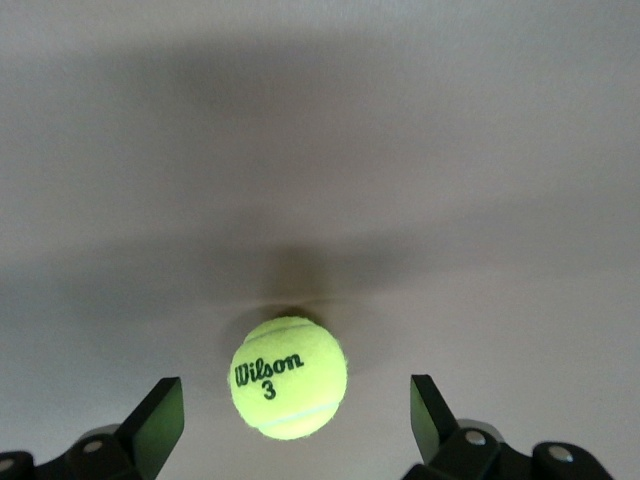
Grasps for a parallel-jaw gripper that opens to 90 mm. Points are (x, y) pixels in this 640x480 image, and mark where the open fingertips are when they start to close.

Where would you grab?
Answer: [[212, 364], [363, 372]]

